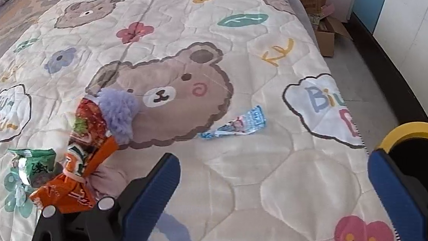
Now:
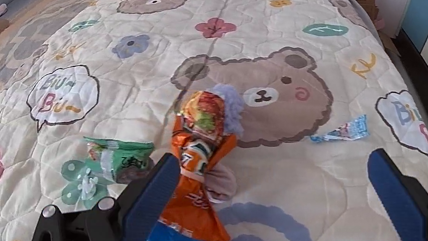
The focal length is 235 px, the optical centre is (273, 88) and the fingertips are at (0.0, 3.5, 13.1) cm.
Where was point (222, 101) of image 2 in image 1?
[95, 105]
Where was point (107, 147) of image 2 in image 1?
[24, 156]
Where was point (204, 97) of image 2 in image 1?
[81, 103]
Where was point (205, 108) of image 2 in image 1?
[80, 113]
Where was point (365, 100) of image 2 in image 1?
[272, 89]
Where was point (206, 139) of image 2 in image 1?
[80, 142]
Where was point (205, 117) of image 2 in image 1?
[78, 121]
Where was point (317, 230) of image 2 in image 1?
[199, 232]
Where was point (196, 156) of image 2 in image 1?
[73, 158]
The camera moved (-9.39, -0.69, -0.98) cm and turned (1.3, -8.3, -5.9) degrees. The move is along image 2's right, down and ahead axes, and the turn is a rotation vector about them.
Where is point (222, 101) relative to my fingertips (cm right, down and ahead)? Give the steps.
Match in image 1: (95, 105)
Lens distortion: too large to triangulate
Depth by eye ~ 20.2 cm
Right of the camera = (x - centre x) * depth / focal length = (222 - 273) * 20.2 / 235 = -4.4 cm
Down from the camera = (y - centre y) * depth / focal length = (101 - 88) * 20.2 / 235 = 1.1 cm
From the fingertips = (right, down, depth) - fingertips = (-4.4, 1.1, 20.2) - (0.0, 3.5, 13.1) = (-4.4, -2.4, 7.1) cm
Between the fingers? no
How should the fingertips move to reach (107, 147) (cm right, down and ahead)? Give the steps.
Match in image 1: (24, 156)
Lens distortion: too large to triangulate
Depth by eye ~ 17.3 cm
Right of the camera ~ -15.4 cm
Down from the camera ~ 5.5 cm
From the fingertips = (right, down, depth) - fingertips = (-15.4, 5.5, 17.3) - (0.0, 3.5, 13.1) = (-15.4, 2.0, 4.2) cm
Between the fingers? no
